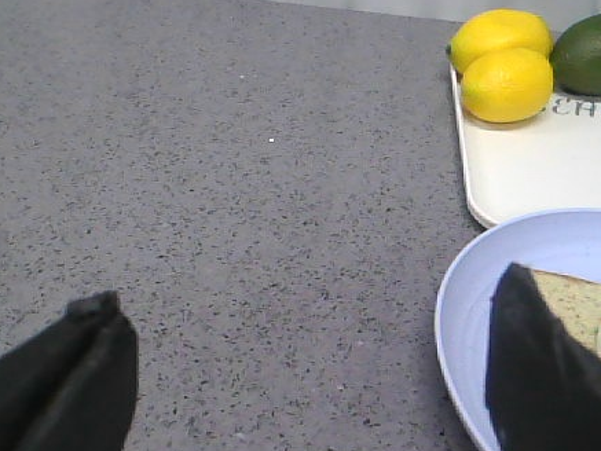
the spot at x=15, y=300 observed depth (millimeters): 358
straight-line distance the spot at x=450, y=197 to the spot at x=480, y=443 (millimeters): 209
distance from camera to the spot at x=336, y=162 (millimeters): 473
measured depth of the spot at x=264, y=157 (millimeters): 475
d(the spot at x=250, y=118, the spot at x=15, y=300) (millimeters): 226
